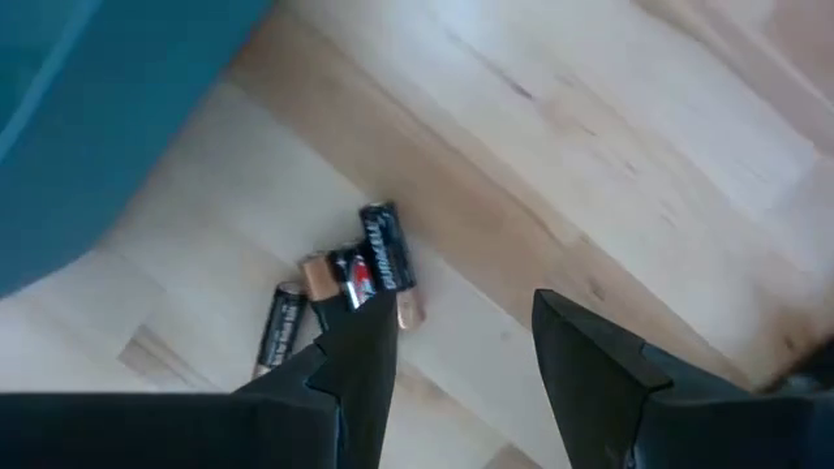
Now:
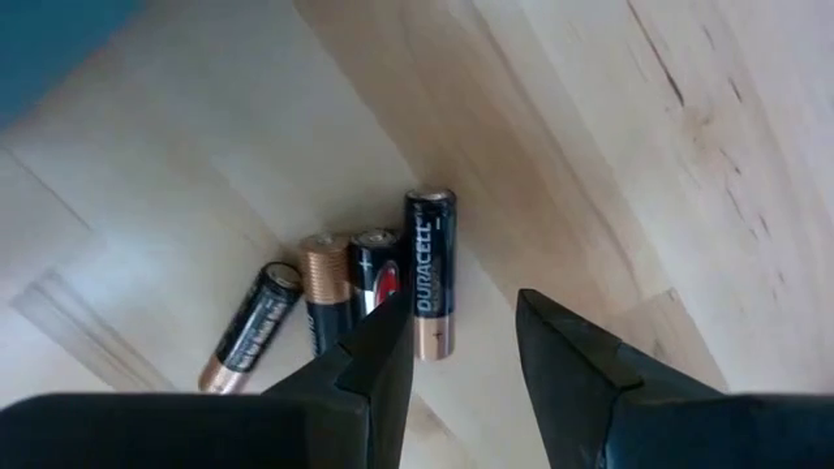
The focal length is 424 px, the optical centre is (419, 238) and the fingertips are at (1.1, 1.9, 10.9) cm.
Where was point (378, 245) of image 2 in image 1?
[348, 248]
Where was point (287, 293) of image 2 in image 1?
[296, 298]
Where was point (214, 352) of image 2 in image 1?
[257, 357]
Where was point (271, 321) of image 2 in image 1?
[289, 322]
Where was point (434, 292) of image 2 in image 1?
[394, 272]
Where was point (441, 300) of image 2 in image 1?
[401, 277]
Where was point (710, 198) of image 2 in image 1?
[583, 159]
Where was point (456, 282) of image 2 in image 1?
[411, 262]
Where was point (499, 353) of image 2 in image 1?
[465, 313]
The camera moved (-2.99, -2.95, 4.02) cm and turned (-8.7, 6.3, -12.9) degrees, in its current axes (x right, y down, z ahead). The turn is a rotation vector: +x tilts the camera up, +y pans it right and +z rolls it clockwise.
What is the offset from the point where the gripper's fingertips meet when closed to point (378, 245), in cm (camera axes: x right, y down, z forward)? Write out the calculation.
In image 1: (348, 248)
Lens distortion: small
Without the rotation = (348, 248) rotated by (8.7, -6.3, 12.9) degrees = (305, 161)
Parallax in y = 161 - 245 = -84 px
Pixels from centre = 161 - 238 = -77 px
Depth = (focal length * move down - pixels from centre * move ahead) / parallax = (424 * (-2.95) - (-77) * 4.02) / (-84) = (-1250.8 - (-309.54)) / (-84) = -941.26 / (-84) = 11.2 cm
Right of the camera = (x - centre x) * depth / focal length = (378 - 419) * 11.2 / 424 = -1.1 cm
Down from the camera = (y - centre y) * depth / focal length = (245 - 238) * 11.2 / 424 = 0.2 cm
From the fingertips = (right, down, depth) - fingertips = (-1.1, 0.2, 11.2) - (1.1, 1.9, 10.9) = (-2.2, -1.7, 0.3) cm
Between the fingers? maybe
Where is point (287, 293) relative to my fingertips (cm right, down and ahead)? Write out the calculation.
In image 1: (296, 298)
Lens distortion: small
Without the rotation = (296, 298) rotated by (8.7, -6.3, 12.9) degrees = (241, 200)
Parallax in y = 200 - 293 = -93 px
Pixels from centre = 200 - 238 = -38 px
Depth = (focal length * move down - pixels from centre * move ahead) / parallax = (424 * (-2.95) - (-38) * 4.02) / (-93) = (-1250.8 - (-152.76)) / (-93) = -1098.04 / (-93) = 11.8 cm
Right of the camera = (x - centre x) * depth / focal length = (287 - 419) * 11.8 / 424 = -3.7 cm
Down from the camera = (y - centre y) * depth / focal length = (293 - 238) * 11.8 / 424 = 1.5 cm
From the fingertips = (right, down, depth) - fingertips = (-3.7, 1.5, 11.8) - (1.1, 1.9, 10.9) = (-4.8, -0.4, 0.9) cm
Between the fingers? maybe
